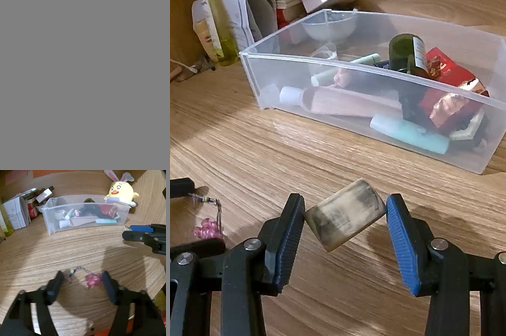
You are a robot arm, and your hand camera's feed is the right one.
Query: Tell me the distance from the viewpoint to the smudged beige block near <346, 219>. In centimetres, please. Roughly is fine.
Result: 12
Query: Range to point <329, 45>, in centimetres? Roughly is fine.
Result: 32
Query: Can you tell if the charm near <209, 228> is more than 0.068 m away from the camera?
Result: Yes
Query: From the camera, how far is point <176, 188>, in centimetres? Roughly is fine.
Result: 18
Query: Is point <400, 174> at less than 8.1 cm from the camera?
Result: No
